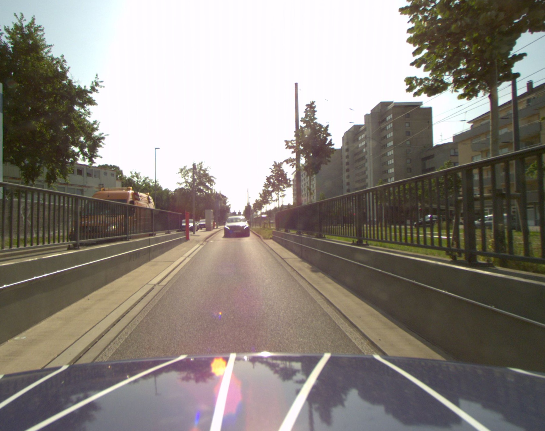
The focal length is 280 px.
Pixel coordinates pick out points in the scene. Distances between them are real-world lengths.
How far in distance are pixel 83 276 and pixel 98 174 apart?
37.7 metres

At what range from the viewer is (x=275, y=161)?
24.2 m

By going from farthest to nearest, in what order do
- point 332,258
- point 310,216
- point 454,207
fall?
point 310,216 > point 332,258 > point 454,207

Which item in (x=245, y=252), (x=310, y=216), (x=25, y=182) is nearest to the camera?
(x=310, y=216)

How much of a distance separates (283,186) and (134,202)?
46.7ft

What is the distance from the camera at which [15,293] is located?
3.09m

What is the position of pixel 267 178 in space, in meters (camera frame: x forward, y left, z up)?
(23.86, 0.57, 3.15)

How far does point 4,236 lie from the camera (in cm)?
319

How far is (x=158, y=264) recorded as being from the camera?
881 cm

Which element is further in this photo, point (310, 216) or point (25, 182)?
point (25, 182)

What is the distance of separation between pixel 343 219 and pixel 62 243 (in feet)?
17.7

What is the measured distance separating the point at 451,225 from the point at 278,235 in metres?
10.8

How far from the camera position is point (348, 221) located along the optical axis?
5.88m

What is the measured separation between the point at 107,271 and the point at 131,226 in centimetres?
224

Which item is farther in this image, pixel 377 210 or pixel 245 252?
pixel 245 252

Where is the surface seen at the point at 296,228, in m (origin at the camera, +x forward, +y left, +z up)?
(10.86, -0.84, -0.49)

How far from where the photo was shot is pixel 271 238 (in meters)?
16.1

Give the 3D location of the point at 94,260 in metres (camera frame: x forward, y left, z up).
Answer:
(5.08, 3.52, -0.89)

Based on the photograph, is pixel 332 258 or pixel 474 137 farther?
pixel 474 137

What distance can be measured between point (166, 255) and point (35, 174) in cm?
2387

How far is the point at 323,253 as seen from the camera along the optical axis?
272 inches

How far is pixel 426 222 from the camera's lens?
11.9ft

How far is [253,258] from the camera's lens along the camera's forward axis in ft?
33.2
